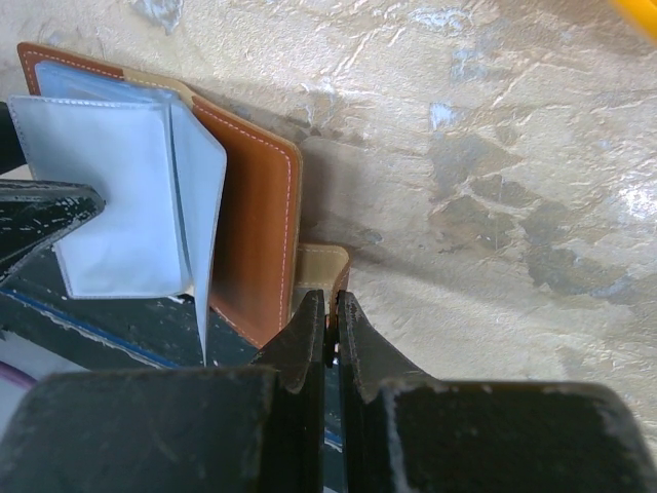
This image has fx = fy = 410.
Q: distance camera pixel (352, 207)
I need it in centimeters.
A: Around 16 cm.
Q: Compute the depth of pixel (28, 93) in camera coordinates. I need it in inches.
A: That's 8 in.
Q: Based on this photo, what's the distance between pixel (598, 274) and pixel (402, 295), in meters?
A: Straight line: 0.07 m.
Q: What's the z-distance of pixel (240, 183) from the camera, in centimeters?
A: The camera is 14 cm from pixel (240, 183).
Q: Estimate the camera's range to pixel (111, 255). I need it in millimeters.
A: Around 174 mm.
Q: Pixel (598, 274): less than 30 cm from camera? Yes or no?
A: yes
